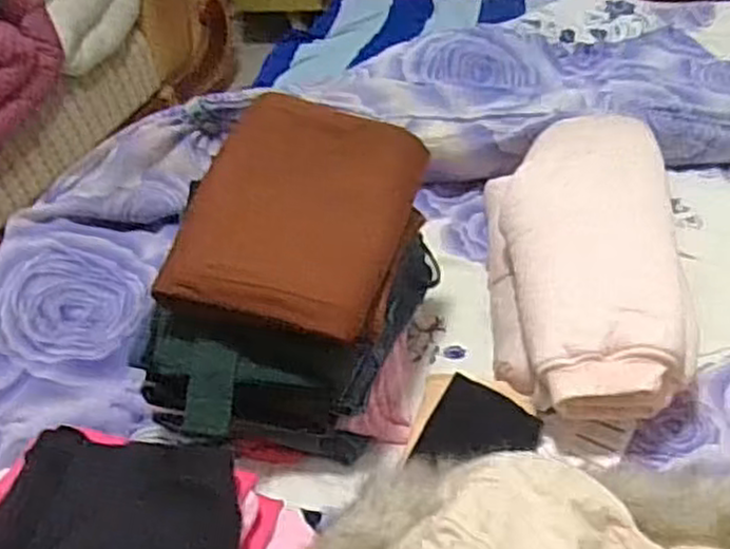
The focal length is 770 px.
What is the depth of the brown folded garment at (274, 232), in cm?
64.9
